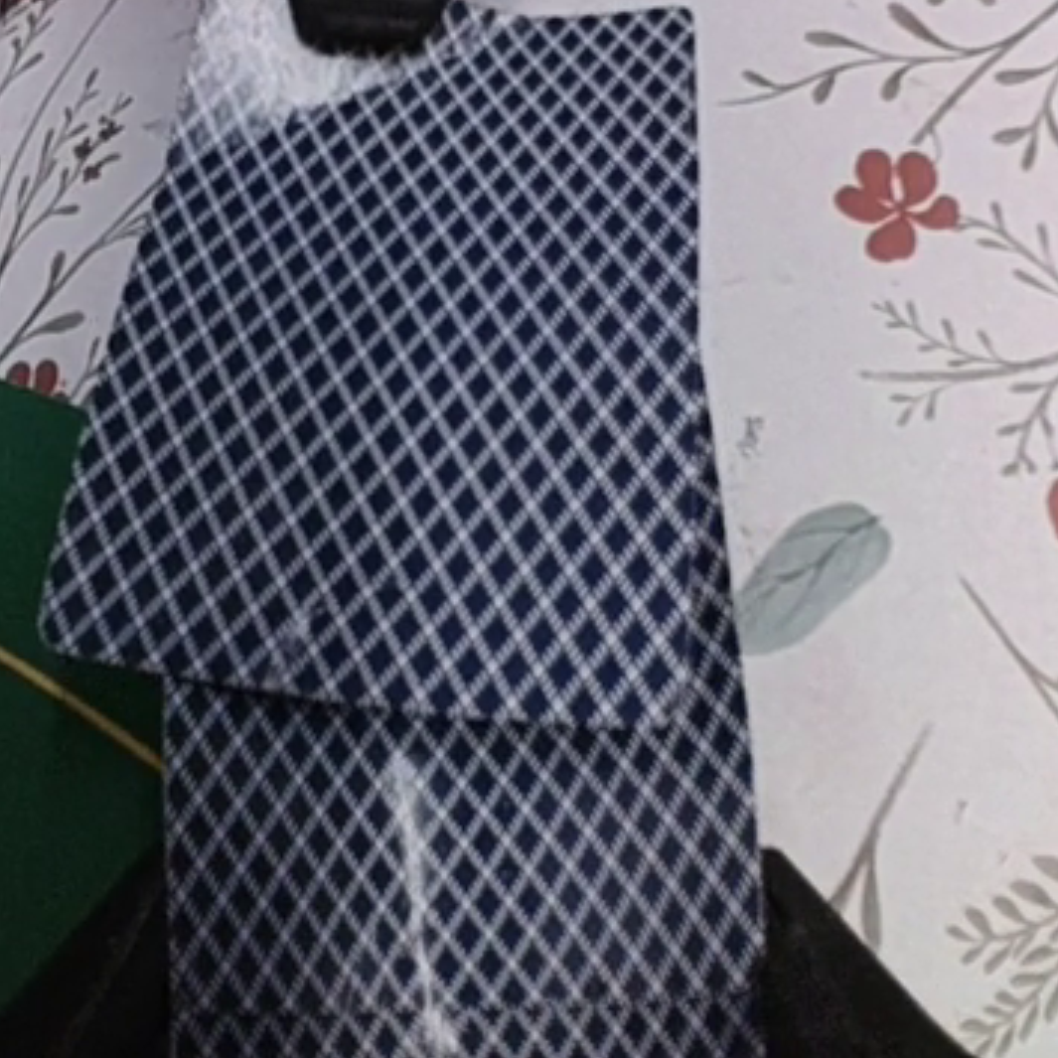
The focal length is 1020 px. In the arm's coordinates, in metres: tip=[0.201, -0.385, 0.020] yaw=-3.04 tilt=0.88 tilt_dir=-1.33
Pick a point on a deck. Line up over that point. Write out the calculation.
Deck: pixel (472, 967)
Spot straight below the gripper: (467, 898)
Error right in the picture ≈ 0.004 m
Error up in the picture ≈ -0.004 m
Picture right, in the arm's axes = (cos(yaw), sin(yaw)) = (cos(-3.04), sin(-3.04)) = (-0.995, -0.101)
Picture up, in the arm's axes = (-sin(yaw), cos(yaw)) = (0.101, -0.995)
Move = error right × picture right + error up × picture up = 0.004 × (-0.995, -0.101) + (-0.004) × (0.101, -0.995) = (-0.004, 0.004) m
New position = tip + move = (0.201, -0.385) + (-0.004, 0.004) = (0.197, -0.381) m
Distance to move = √((-0.004)² + 0.004²) = 0.006 m
Lined up before moving (within 0.02 m)? 0.006 < 0.02, so yes
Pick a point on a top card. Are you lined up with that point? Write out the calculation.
Top card: pixel (415, 368)
Spot straight below the gripper: (467, 898)
Error right in the picture ≈ -0.001 m
Error up in the picture ≈ 0.049 m
Picture right, in the arm's axes = (cos(yaw), sin(yaw)) = (cos(-3.04), sin(-3.04)) = (-0.995, -0.101)
Picture up, in the arm's axes = (-sin(yaw), cos(yaw)) = (0.101, -0.995)
Move = error right × picture right + error up × picture up = -0.001 × (-0.995, -0.101) + 0.049 × (0.101, -0.995) = (0.006, -0.049) m
New position = tip + move = (0.201, -0.385) + (0.006, -0.049) = (0.207, -0.434) m
Distance to move = √(0.006² + (-0.049)²) = 0.049 m
Lined up (within 0.02 m)? 0.049 ≥ 0.02, so no
